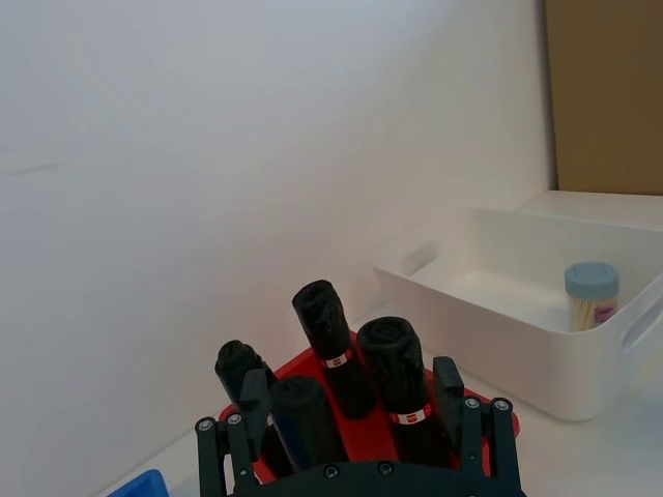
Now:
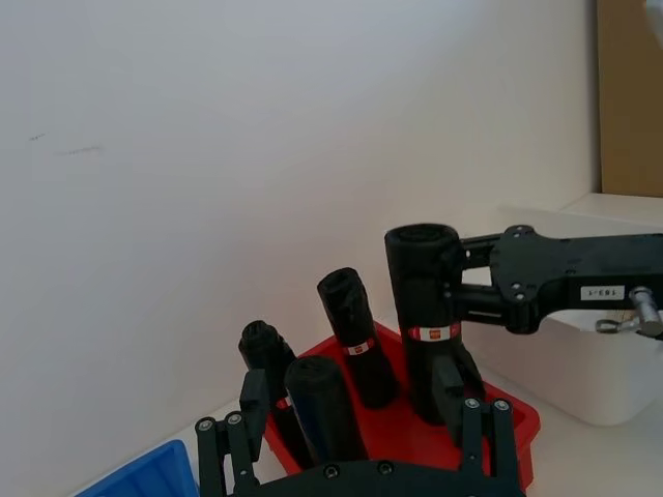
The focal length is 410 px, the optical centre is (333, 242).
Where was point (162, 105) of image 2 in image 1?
[120, 121]
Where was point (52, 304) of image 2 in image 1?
[8, 337]
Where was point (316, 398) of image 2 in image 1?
[300, 420]
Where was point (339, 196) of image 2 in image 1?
[308, 206]
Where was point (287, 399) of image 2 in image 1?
[268, 418]
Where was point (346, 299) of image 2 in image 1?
[323, 313]
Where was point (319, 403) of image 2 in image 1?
[303, 425]
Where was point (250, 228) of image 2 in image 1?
[219, 243]
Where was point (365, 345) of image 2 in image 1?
[343, 357]
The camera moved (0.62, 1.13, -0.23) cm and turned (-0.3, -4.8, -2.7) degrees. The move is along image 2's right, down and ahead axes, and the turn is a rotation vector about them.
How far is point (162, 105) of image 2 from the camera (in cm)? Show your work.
Match in image 1: (120, 121)
Lens distortion: small
Corrected for the turn = (120, 121) rotated by (0.3, 4.8, 2.7) degrees = (167, 115)
Shift in y = 115 - 105 = 10 px
Pixels from centre = 115 - 242 = -127 px
Depth = (focal length * move down - pixels from centre * move ahead) / shift = (410 * 1.13 - (-127) * (-0.23)) / 10 = (463.3 - 29.21) / 10 = 434.09 / 10 = 43.4 cm
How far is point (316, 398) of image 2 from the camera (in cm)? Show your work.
Match in image 1: (300, 420)
Lens distortion: small
Corrected for the turn = (300, 420) rotated by (0.3, 4.8, 2.7) degrees = (326, 416)
Shift in y = 416 - 398 = 18 px
Pixels from centre = 416 - 242 = 174 px
Depth = (focal length * move down - pixels from centre * move ahead) / shift = (410 * 1.13 - 174 * (-0.23)) / 18 = (463.3 - (-40.02)) / 18 = 503.32 / 18 = 28.0 cm
